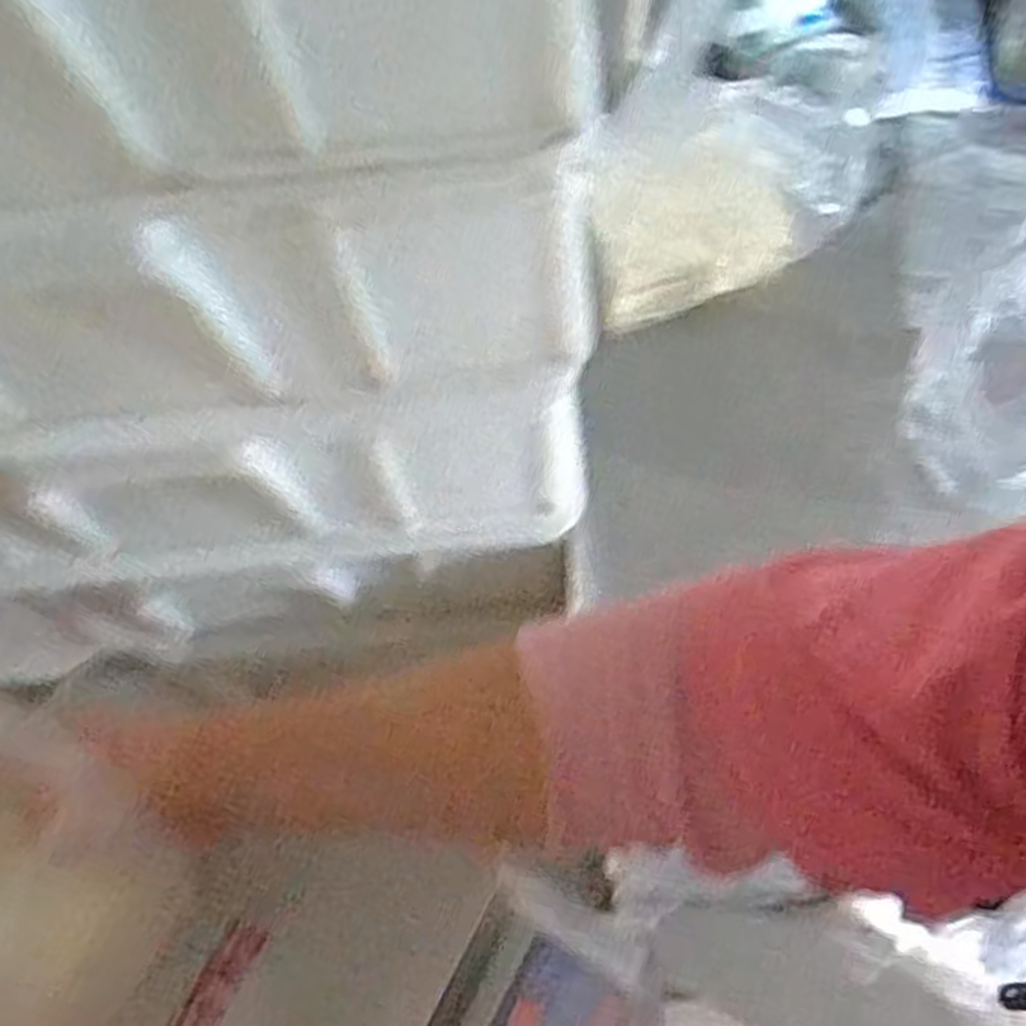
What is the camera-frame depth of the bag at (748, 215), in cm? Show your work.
Edges: (589, 183), (868, 183)
Physical size parallel to the image plane ~ 20.7 cm
Size in pixels = 868 - 589 = 279 px
Focal length ~ 910 px
Distance = focal length * physical size / size in pixels = 910 * 20.7 / 279 = 67.5 cm
